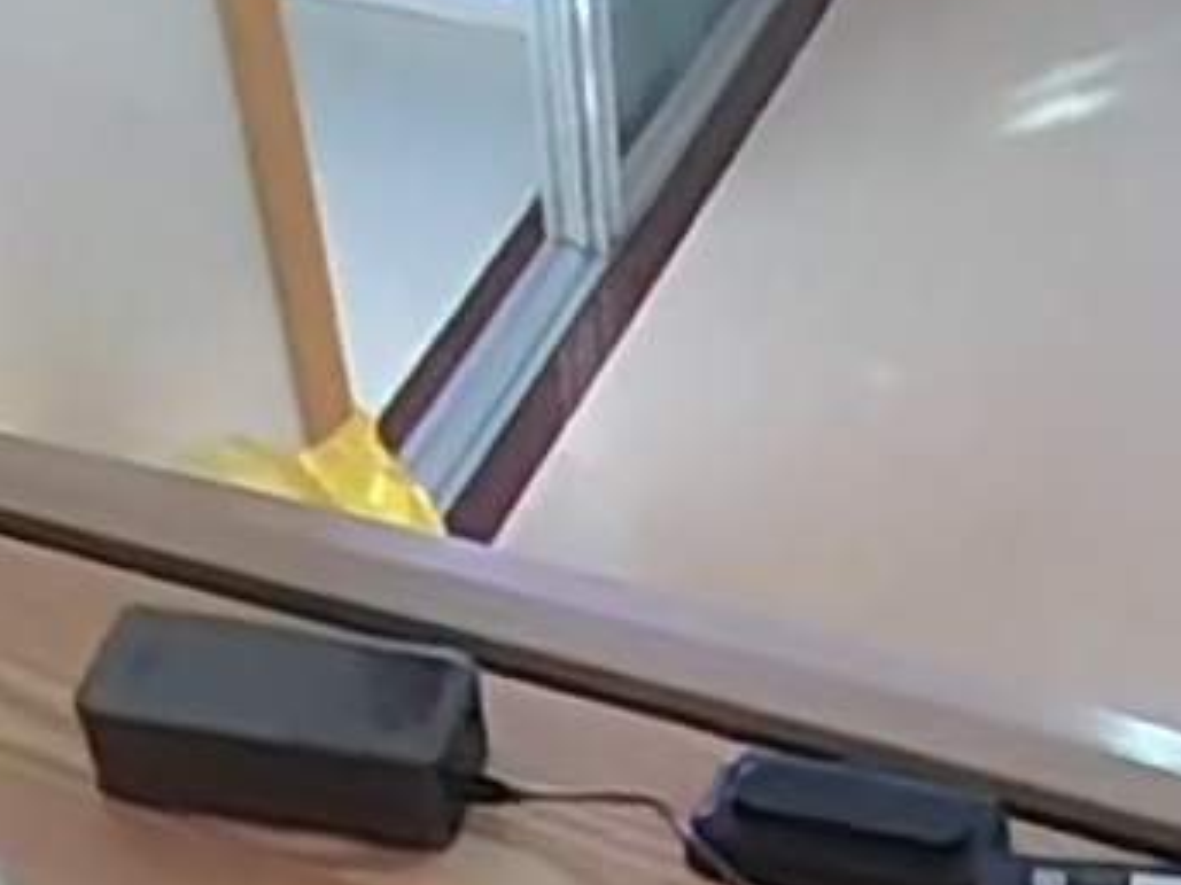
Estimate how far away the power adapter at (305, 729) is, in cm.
85.6
